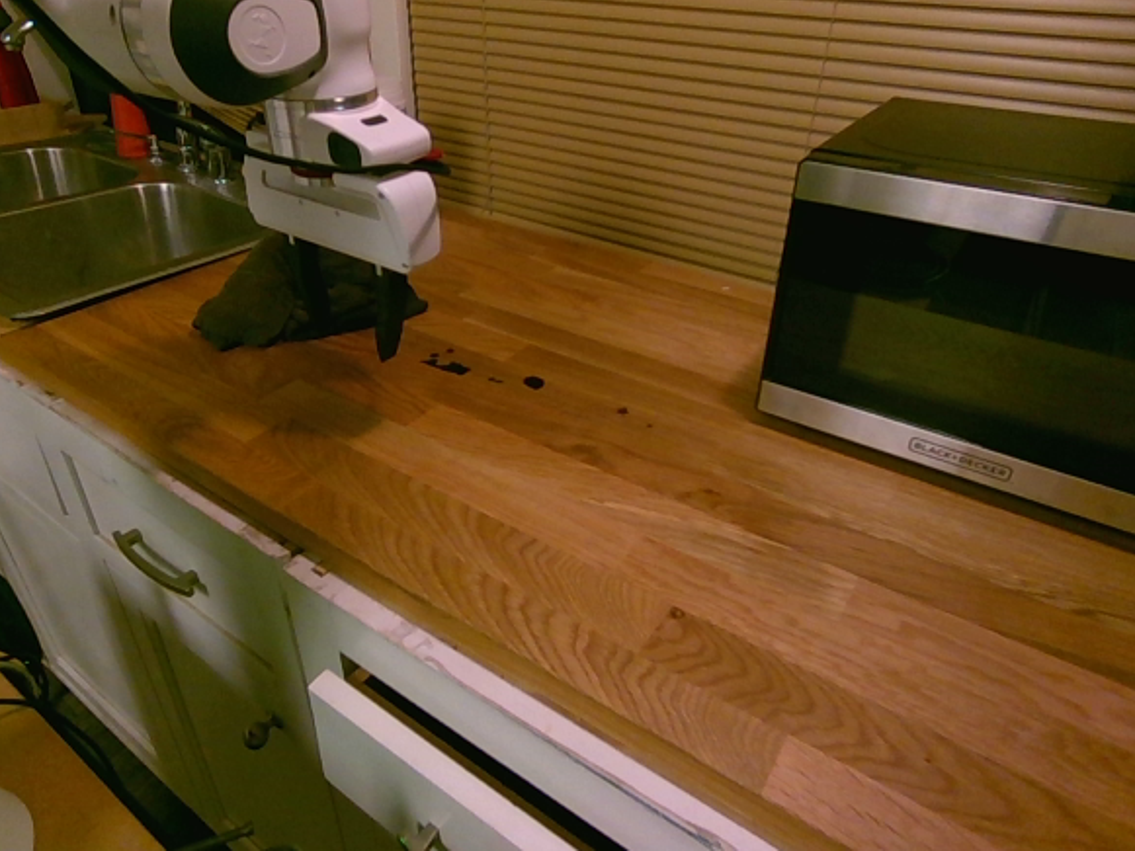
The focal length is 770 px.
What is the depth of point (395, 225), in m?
0.56
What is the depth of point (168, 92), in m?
0.50
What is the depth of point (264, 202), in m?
0.66
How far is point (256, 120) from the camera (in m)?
0.64
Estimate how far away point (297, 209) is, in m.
0.64
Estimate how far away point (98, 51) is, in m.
0.49
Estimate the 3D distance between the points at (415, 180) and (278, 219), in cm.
15.9
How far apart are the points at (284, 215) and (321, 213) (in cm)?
5.1
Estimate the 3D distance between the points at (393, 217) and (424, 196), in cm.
3.1
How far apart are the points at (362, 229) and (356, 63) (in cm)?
11.9
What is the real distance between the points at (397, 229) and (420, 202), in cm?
2.8
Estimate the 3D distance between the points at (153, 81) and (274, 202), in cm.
16.9
